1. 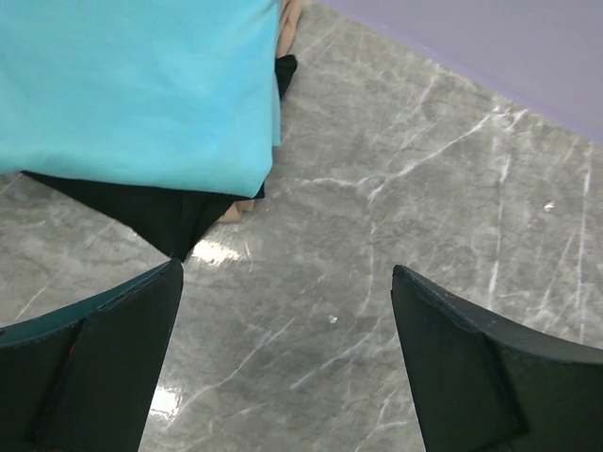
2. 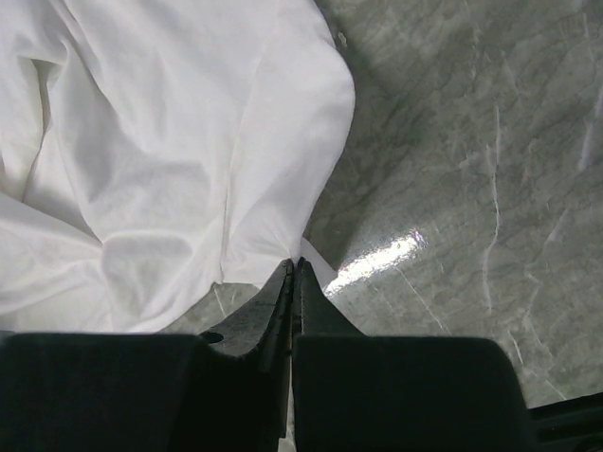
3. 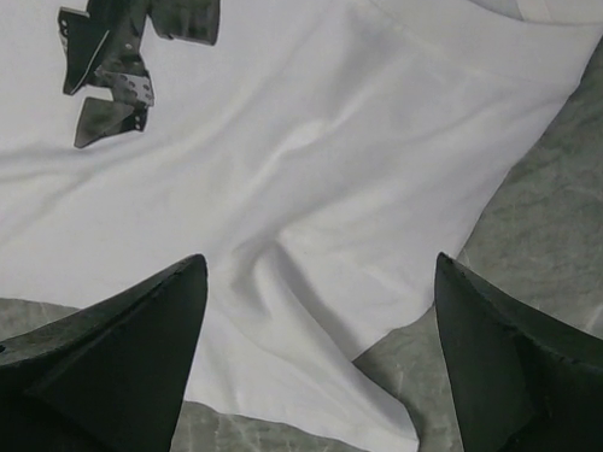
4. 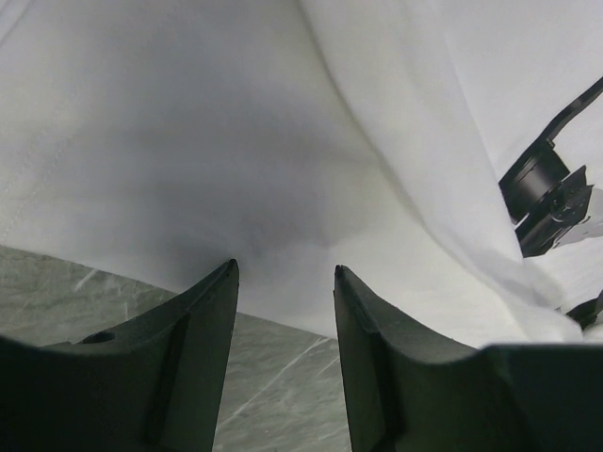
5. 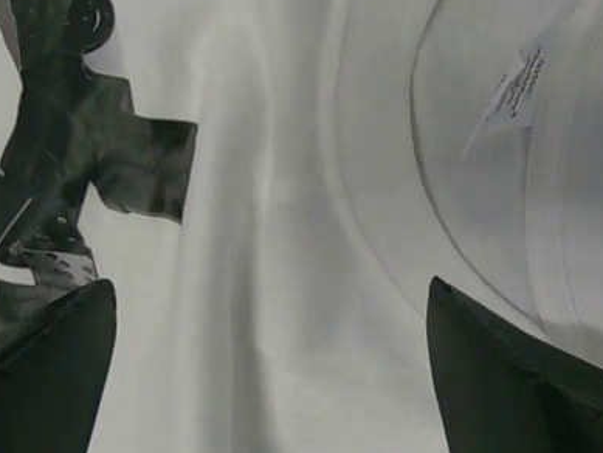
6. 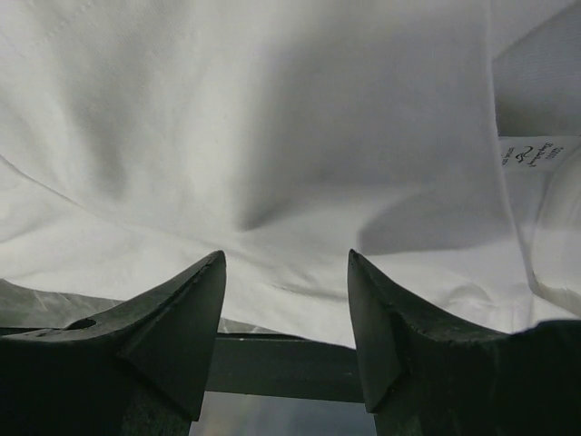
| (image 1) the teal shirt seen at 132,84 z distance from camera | 9in |
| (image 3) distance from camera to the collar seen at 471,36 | 8in |
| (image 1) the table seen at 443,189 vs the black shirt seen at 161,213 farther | the table |
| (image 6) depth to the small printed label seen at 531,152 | 4in |
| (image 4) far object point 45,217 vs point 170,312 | point 45,217 |
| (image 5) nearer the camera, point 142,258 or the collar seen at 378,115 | the collar seen at 378,115 |
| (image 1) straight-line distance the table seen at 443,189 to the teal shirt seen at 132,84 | 11in |
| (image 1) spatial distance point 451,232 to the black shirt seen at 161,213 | 10in |
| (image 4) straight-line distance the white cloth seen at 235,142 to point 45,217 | 3in |
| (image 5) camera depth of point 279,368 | 9in |
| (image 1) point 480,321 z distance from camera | 4in |
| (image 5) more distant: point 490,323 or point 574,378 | point 490,323 |
